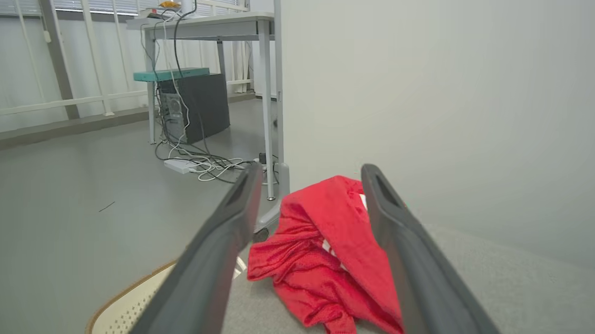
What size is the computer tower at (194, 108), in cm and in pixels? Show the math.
True size ≈ 49.5 cm
Edges: (160, 112), (228, 105)
Size in the image = √((228 − 160)² + (112 − 105)²) = 68 px
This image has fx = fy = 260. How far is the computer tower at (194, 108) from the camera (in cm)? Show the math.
Distance from the camera = focal length × true size / size in the image = 260 × 49.5 / 68 = 189.3 cm
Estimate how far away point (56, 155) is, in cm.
172.3
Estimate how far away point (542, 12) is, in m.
0.482
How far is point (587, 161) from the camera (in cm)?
51.3
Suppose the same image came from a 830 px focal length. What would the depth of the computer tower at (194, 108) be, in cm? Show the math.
Distance from the camera = focal length × true size / size in the image = 830 × 49.5 / 68 = 604.2 cm
